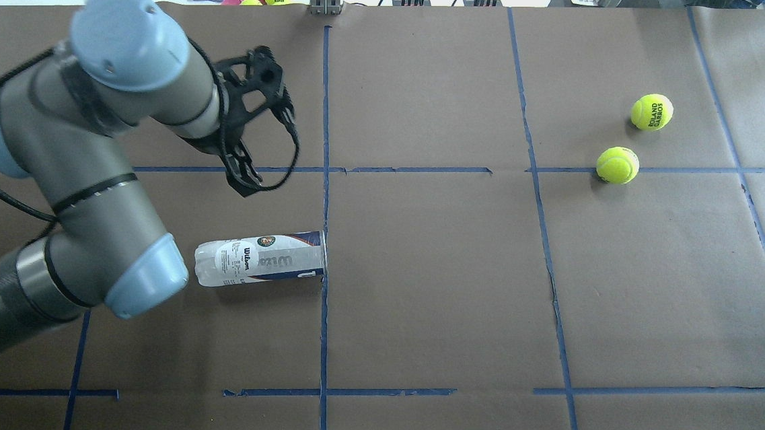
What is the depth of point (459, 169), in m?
0.900
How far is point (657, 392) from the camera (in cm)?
76.0
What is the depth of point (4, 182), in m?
0.885
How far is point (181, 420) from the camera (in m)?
0.737
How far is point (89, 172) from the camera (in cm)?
39.0
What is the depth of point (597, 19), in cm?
102.9
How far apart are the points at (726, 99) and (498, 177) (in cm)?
52.0
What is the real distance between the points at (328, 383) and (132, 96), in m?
0.544
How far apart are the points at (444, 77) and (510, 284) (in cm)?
44.6
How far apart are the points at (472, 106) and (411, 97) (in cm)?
12.4
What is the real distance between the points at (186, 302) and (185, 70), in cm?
49.7
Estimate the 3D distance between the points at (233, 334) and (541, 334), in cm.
51.7
